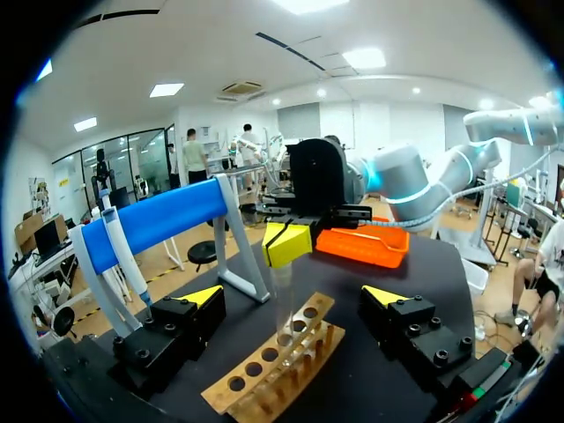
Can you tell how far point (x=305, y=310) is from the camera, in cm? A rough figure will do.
about 26 centimetres
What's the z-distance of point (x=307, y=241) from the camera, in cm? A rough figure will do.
about 16 centimetres
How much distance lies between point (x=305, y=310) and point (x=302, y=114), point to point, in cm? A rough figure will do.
about 629 centimetres
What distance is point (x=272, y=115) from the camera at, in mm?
about 5855 millimetres
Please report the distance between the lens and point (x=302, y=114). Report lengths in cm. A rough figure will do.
about 541 centimetres
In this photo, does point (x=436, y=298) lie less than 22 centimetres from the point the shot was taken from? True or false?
false
